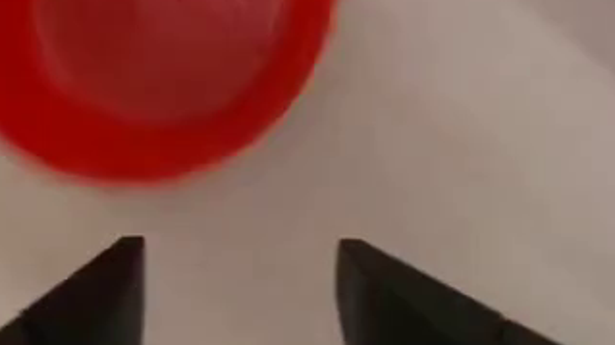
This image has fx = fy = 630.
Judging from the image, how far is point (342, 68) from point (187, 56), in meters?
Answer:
0.05 m
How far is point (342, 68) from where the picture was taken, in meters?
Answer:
0.21 m
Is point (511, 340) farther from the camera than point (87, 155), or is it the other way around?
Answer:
point (87, 155)
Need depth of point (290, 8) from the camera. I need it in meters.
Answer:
0.20 m
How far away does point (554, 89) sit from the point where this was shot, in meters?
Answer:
0.20 m
